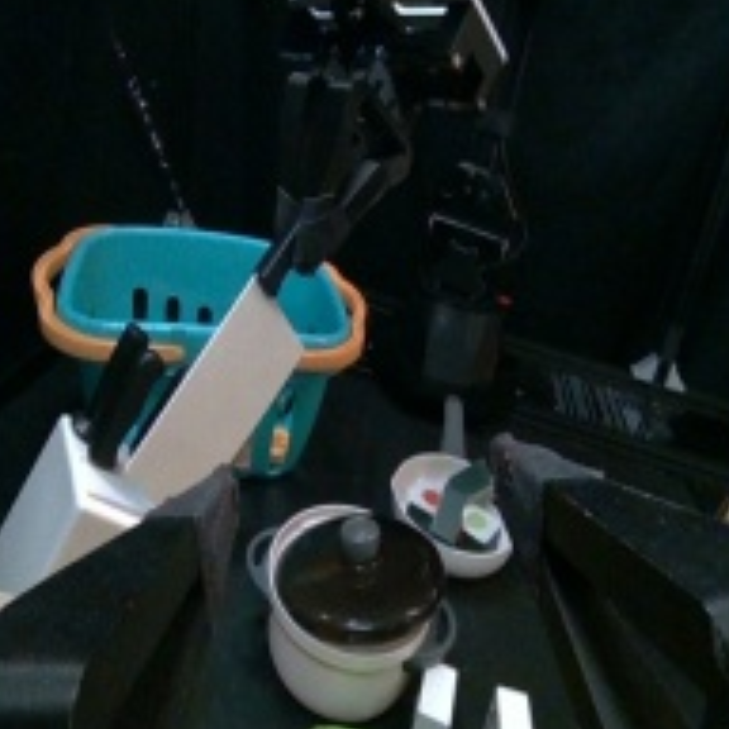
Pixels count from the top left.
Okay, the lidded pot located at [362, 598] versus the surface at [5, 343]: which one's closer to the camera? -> Of the lidded pot located at [362, 598] and the surface at [5, 343], the shallower in depth is the lidded pot located at [362, 598].
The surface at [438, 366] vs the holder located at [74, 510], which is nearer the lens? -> Between the holder located at [74, 510] and the surface at [438, 366], the nearer to the camera turns out to be the holder located at [74, 510].
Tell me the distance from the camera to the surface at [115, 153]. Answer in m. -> Relative to the camera, the surface at [115, 153] sits at a depth of 0.629 metres.
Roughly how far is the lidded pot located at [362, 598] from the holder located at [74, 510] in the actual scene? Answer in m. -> In the real scene, the lidded pot located at [362, 598] and the holder located at [74, 510] are separated by 0.152 metres, point to point.
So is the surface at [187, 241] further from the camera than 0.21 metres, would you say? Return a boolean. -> True
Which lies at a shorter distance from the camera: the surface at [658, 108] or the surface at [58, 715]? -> From the camera's viewpoint, the closer of the surface at [658, 108] and the surface at [58, 715] is the surface at [58, 715].
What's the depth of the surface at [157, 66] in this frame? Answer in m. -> The surface at [157, 66] sits 0.681 metres from the camera.
